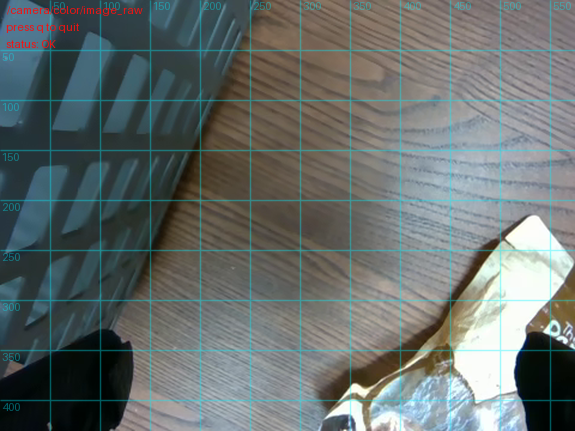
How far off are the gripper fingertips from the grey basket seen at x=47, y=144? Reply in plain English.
Approximately 0.083 m.
